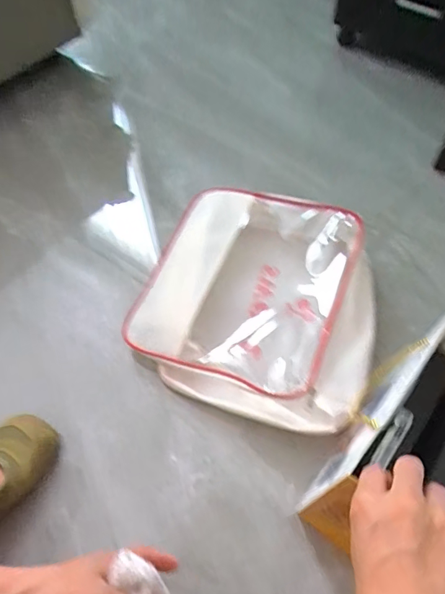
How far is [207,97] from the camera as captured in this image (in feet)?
3.393

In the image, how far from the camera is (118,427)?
62.9cm

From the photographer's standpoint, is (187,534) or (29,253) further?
(29,253)

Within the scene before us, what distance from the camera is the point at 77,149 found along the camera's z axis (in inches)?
37.46

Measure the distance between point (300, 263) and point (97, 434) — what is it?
1.333ft

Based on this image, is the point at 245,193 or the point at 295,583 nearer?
the point at 295,583

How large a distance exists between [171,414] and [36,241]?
0.490 meters

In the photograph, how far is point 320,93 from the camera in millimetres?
1222

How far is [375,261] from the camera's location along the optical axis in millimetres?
774

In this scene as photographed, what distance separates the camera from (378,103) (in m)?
1.009

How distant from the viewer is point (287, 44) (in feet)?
4.239

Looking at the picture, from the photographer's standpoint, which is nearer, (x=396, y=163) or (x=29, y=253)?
(x=29, y=253)

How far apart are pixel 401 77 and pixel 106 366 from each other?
875 millimetres

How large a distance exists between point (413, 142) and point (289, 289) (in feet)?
1.886

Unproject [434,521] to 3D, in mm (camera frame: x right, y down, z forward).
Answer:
(127, 134, 264)

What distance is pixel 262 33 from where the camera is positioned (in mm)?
1159

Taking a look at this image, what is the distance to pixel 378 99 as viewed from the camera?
100.4 cm

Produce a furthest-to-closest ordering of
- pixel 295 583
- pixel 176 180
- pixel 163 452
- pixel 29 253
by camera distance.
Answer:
pixel 176 180, pixel 29 253, pixel 163 452, pixel 295 583

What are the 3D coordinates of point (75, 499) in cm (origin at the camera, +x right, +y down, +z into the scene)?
(-19.0, 26.1, 56.8)

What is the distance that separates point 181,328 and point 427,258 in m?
0.459

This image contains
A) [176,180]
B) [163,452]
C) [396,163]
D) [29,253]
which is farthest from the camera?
[176,180]

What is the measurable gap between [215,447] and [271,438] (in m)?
0.079

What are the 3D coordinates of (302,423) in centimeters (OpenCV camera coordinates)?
(10.4, 16.5, 57.7)
